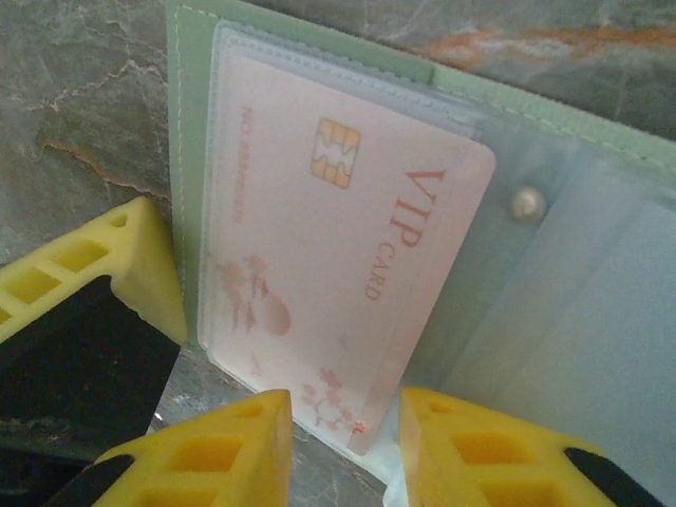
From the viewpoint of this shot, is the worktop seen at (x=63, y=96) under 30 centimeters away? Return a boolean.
True
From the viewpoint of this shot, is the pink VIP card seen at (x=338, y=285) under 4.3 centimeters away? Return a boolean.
False
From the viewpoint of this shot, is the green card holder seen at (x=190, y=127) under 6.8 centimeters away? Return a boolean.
False
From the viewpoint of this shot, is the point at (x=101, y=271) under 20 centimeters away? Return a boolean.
True
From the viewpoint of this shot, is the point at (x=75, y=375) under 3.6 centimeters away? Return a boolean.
False
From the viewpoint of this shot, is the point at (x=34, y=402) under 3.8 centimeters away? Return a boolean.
False
